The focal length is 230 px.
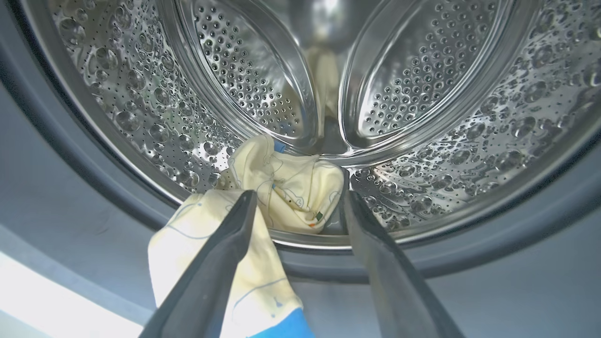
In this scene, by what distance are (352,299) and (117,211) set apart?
0.171 m

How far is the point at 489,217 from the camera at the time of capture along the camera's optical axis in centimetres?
13.5

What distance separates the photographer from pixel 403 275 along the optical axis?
65 millimetres

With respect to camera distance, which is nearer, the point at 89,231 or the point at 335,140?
the point at 89,231

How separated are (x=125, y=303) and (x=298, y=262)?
11.0 centimetres

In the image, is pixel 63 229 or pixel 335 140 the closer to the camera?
pixel 63 229

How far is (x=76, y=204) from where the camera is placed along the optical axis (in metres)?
0.135

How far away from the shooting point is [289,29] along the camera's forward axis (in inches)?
14.08

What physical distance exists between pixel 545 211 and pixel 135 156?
0.893 ft

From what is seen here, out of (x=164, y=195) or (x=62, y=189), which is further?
(x=164, y=195)

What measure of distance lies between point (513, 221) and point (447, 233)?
0.117 feet

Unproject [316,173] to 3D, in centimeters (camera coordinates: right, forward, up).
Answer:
(2.3, 32.7, -1.6)

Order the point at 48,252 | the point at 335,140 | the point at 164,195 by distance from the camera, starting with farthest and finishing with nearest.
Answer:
the point at 335,140 > the point at 164,195 > the point at 48,252

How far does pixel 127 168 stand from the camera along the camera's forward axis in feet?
0.570

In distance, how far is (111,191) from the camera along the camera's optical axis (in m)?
0.160

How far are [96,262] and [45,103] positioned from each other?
9.8 cm

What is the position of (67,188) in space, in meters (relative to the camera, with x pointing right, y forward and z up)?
(-0.142, 0.134, -0.016)

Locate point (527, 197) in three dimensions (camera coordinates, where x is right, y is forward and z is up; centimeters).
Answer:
(12.8, 12.4, -2.0)

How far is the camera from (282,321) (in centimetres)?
13.3

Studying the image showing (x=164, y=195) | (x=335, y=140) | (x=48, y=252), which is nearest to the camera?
(x=48, y=252)

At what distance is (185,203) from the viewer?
0.183 meters

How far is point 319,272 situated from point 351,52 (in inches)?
12.87

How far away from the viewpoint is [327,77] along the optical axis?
390 mm
